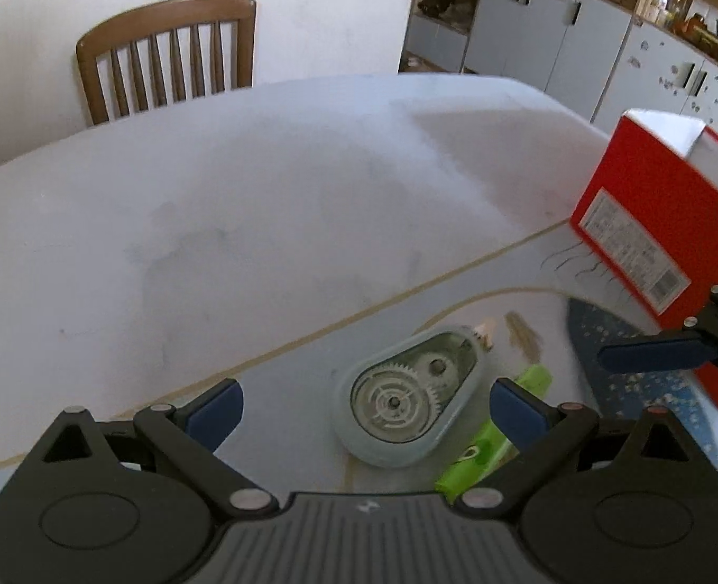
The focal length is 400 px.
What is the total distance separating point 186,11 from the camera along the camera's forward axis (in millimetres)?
691

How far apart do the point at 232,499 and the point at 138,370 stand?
14.4 centimetres

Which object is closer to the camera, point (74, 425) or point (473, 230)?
point (74, 425)

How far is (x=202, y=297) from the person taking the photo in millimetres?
205

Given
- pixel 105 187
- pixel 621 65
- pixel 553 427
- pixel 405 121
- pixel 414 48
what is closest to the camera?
pixel 553 427

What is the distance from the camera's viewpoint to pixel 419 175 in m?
0.304

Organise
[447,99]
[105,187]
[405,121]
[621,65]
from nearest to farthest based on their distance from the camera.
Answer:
[105,187] < [405,121] < [447,99] < [621,65]

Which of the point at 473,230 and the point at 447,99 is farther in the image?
the point at 447,99

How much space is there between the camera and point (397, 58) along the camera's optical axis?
116.0 centimetres

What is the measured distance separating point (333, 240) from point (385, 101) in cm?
22.8

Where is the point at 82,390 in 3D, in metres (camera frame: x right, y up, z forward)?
(-0.139, -0.049, 0.159)

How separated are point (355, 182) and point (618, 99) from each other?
6.568 ft

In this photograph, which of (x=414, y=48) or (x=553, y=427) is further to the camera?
(x=414, y=48)

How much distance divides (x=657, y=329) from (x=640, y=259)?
5.4 centimetres

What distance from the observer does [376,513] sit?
0.054 metres

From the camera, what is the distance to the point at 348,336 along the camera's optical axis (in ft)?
0.662

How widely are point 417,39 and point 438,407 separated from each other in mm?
3064

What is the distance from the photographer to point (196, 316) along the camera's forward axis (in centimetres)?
19.7

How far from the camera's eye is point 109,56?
64.5cm

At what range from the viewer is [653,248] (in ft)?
0.735

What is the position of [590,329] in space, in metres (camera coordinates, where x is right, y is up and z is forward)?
(0.149, -0.024, 0.224)

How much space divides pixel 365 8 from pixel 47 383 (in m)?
1.211

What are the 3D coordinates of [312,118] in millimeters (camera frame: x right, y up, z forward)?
(-44, 162, 343)
